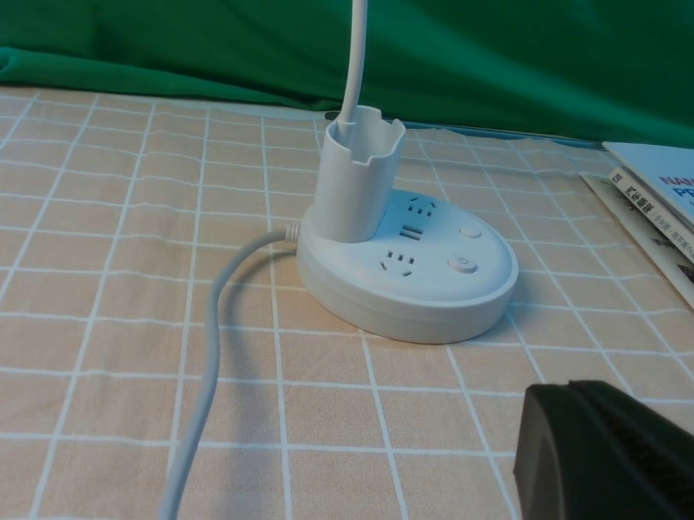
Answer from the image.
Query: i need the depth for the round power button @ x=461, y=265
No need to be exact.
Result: about 0.37 metres
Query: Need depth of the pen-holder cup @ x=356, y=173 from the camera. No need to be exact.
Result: about 0.34 metres
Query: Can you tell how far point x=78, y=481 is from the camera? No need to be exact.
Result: about 0.25 metres
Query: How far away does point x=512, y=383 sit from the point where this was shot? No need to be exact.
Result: about 0.35 metres
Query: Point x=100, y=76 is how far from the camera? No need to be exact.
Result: about 0.57 metres
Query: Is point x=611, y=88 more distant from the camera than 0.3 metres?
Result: yep
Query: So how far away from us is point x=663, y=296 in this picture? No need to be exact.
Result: about 0.44 metres
